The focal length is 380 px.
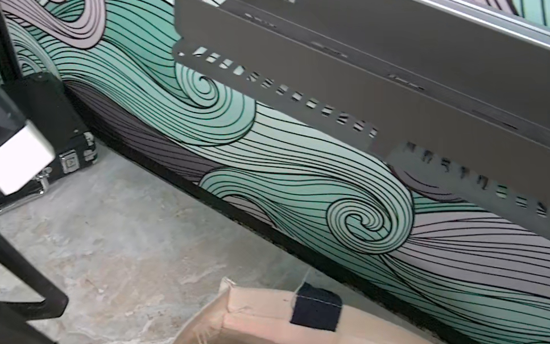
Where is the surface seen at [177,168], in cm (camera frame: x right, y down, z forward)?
(-18.2, -0.7, 69.2)

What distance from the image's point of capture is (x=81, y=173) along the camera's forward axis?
0.64m

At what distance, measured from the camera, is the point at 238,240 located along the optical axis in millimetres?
630

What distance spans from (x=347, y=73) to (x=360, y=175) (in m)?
0.28

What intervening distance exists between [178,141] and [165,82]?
0.10 metres

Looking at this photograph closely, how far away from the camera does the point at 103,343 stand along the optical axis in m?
0.47

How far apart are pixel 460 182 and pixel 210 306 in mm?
211

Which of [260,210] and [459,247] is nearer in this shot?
[459,247]

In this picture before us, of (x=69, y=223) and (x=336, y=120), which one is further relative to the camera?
(x=69, y=223)

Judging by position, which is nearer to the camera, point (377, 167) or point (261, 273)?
point (377, 167)

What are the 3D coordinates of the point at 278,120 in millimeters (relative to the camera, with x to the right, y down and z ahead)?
(1, -66, 554)

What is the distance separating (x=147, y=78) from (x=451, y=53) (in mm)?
426

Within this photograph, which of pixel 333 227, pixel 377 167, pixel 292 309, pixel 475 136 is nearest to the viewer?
pixel 475 136

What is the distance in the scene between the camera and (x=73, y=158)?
60.2 cm

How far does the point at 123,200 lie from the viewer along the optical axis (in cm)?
62.3

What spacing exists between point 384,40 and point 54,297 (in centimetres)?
35.6

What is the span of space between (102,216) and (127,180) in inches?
3.29

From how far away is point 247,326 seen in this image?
32.6 centimetres

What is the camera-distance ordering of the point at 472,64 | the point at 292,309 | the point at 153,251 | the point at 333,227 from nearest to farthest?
the point at 292,309 < the point at 472,64 < the point at 153,251 < the point at 333,227

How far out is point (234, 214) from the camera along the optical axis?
2.191 feet

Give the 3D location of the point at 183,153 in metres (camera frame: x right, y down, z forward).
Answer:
(-0.163, -0.030, 0.662)

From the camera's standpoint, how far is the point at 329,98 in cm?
30.3

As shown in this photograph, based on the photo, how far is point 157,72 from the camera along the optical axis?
0.59 metres
